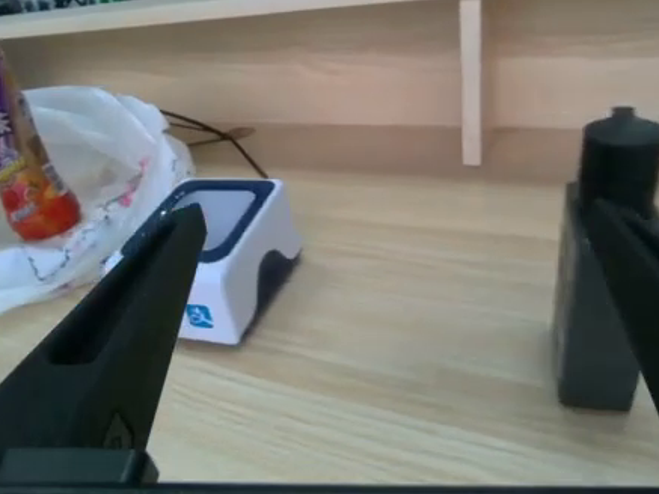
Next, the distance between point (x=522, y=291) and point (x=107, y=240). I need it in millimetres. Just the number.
332
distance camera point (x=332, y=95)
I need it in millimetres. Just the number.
634
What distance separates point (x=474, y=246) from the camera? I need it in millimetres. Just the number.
376
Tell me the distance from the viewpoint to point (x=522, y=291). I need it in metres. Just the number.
0.323
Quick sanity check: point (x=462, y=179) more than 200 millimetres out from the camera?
Yes.
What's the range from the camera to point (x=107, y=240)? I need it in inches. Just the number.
16.6
